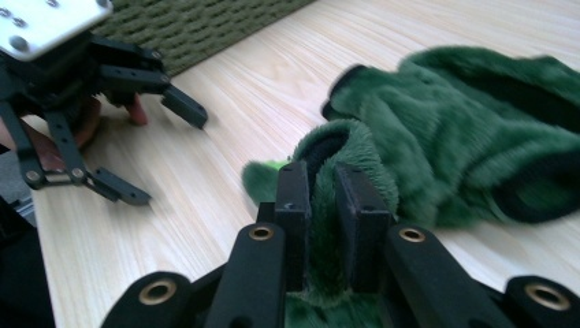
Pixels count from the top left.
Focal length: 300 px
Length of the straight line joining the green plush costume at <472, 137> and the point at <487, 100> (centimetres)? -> 8.2 centimeters.
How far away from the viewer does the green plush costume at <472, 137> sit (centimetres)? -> 15.8 centimeters.
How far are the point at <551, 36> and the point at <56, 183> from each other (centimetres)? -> 42.0 centimeters.
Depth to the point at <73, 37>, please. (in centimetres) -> 19.0 centimeters.
